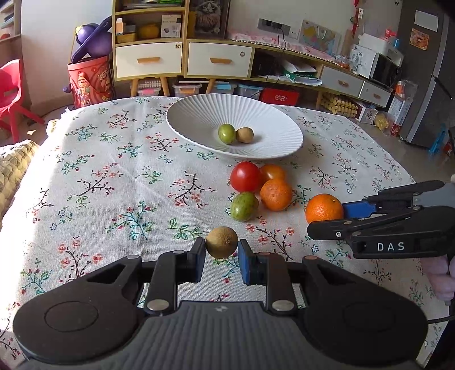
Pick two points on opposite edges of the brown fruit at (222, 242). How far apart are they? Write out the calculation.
Actual size ~ 2.3 cm
Opposite edges: (222, 226), (222, 258)
Size in the image = 258 - 226 = 32 px
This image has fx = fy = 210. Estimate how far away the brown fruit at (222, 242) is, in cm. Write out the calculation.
Distance from the camera = focal length * actual size / size in the image = 210 * 2.3 / 32 = 15.1 cm
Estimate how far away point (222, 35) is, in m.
1.059
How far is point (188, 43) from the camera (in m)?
0.878
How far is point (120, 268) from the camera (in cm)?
8.4
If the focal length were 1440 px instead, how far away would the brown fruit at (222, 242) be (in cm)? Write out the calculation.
Distance from the camera = focal length * actual size / size in the image = 1440 * 2.3 / 32 = 103.5 cm
